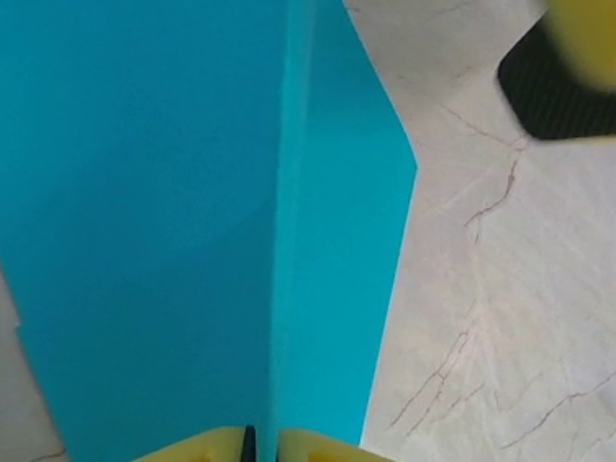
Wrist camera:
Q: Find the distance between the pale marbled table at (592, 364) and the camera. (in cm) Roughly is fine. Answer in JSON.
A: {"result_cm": 17}
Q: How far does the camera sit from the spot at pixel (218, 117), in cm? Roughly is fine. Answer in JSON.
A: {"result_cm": 13}
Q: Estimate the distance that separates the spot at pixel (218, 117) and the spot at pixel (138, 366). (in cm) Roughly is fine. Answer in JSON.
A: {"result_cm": 5}
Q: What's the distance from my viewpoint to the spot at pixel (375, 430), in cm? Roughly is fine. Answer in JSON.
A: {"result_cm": 13}
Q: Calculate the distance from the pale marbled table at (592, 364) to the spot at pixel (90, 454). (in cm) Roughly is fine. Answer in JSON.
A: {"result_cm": 13}
